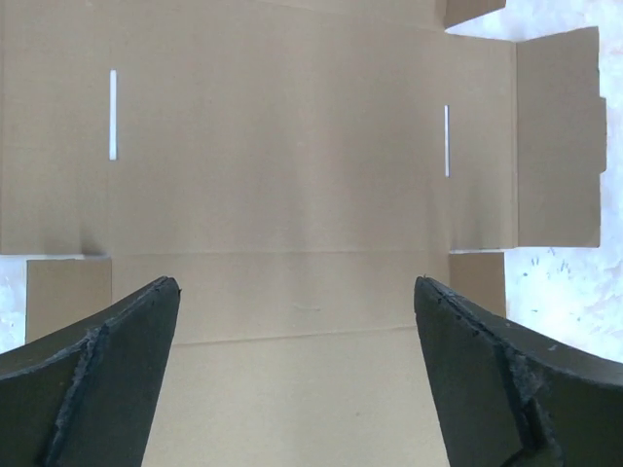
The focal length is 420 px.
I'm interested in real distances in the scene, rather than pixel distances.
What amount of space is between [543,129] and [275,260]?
0.27m

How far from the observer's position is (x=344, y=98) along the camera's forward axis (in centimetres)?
32.2

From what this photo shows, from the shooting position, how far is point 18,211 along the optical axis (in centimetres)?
24.8

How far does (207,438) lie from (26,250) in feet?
0.56

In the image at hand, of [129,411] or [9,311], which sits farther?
[9,311]

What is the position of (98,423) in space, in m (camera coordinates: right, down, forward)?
(-0.047, 0.042, 0.090)

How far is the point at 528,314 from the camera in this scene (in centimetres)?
37.8

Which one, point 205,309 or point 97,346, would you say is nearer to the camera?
point 97,346

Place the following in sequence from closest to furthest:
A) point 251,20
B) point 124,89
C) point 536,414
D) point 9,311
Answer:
1. point 536,414
2. point 9,311
3. point 124,89
4. point 251,20

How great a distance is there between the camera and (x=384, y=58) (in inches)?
13.18

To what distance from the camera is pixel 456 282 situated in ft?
1.15

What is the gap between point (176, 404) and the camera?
0.28 m

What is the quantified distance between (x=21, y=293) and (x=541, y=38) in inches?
17.85

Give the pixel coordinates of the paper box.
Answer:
(274, 146)

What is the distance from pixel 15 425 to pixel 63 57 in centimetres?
26.5

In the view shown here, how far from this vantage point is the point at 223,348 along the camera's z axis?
0.943ft

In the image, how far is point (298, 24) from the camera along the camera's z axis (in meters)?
0.31

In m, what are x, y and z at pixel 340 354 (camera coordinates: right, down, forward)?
(0.021, 0.091, 0.316)
